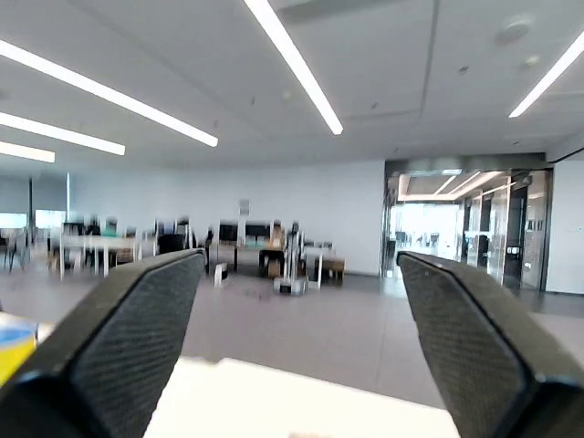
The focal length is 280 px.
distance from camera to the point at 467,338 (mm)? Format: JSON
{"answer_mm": 60}
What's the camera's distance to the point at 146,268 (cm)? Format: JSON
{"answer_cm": 6.8}
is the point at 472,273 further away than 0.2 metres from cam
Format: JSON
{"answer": false}
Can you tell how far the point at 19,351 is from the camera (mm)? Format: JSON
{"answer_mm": 448}
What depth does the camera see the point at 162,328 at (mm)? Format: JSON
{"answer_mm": 71}
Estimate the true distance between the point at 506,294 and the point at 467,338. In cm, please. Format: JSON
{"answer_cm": 1.3}
